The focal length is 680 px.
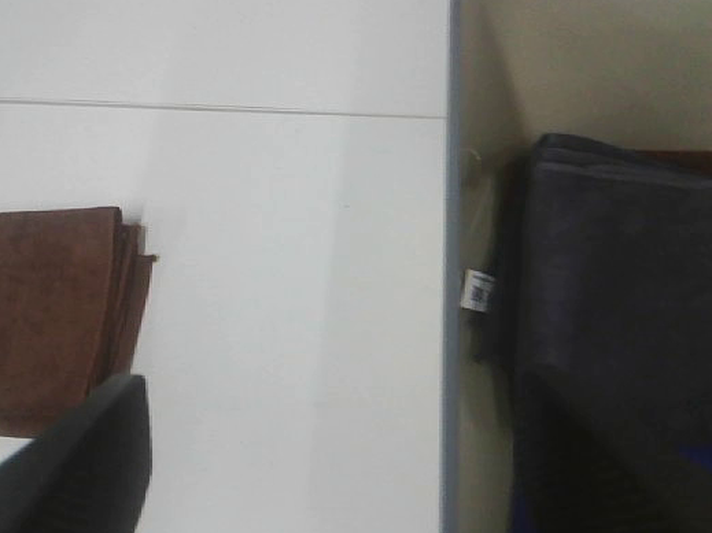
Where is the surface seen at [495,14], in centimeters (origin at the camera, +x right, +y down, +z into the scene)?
(8.3, -15.0, 40.7)

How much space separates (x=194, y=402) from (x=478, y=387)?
19.0 centimetres

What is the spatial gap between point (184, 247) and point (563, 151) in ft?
0.938

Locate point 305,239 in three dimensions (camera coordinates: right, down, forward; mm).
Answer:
(-39, -21, 522)

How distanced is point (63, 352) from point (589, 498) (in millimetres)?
436

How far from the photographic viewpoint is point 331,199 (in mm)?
536

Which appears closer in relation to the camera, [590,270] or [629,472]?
[629,472]

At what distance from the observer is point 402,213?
1.731ft

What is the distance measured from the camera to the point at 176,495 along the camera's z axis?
44.3 cm

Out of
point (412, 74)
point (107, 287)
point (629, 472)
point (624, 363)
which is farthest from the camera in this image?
point (412, 74)

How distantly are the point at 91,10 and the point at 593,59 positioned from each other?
0.462 meters

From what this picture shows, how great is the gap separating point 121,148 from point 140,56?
0.101m

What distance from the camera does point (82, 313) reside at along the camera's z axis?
1.569 feet

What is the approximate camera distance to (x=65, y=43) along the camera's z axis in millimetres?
622

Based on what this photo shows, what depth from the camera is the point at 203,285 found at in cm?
50.8

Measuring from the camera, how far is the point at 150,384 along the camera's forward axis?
0.476 meters

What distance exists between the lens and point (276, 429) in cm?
45.9

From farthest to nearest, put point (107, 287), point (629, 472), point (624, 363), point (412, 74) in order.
point (412, 74) → point (107, 287) → point (624, 363) → point (629, 472)

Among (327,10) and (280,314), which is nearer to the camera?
(280,314)

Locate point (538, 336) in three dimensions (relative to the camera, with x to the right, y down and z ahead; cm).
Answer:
(11.2, 4.3, 43.2)

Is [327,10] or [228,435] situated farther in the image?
[327,10]

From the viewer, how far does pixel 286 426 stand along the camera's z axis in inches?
18.07

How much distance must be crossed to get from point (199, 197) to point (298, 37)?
183 mm
